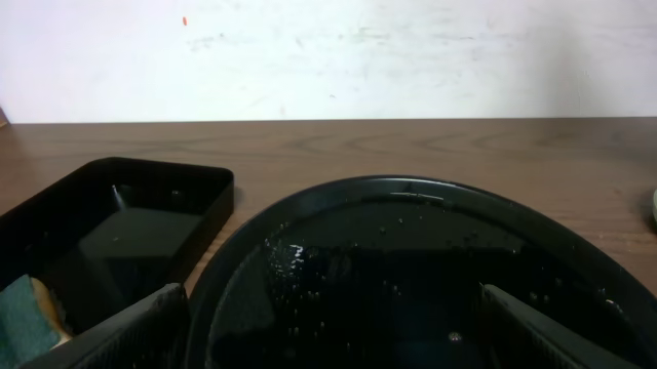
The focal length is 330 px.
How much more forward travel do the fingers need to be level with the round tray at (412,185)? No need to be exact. 29 centimetres
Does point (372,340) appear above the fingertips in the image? no
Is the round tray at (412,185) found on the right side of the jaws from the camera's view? yes
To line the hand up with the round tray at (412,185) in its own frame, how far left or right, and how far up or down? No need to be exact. right 10 centimetres, down 10 centimetres
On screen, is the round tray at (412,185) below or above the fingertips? above
